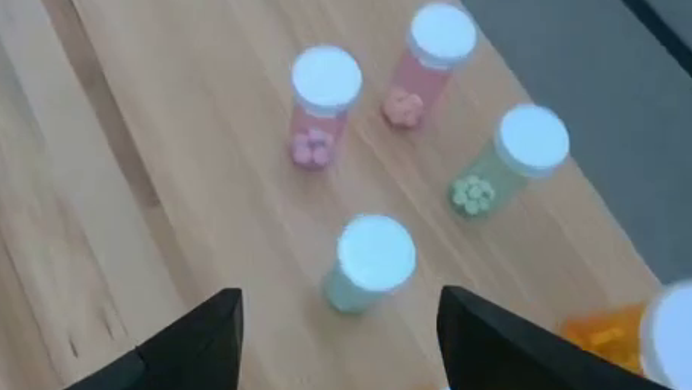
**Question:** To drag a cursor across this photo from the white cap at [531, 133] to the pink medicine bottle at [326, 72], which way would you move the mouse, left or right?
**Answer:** left

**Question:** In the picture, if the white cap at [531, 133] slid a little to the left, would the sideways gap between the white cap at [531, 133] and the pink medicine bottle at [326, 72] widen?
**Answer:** no

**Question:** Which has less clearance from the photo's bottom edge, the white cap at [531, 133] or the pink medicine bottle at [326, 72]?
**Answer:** the white cap

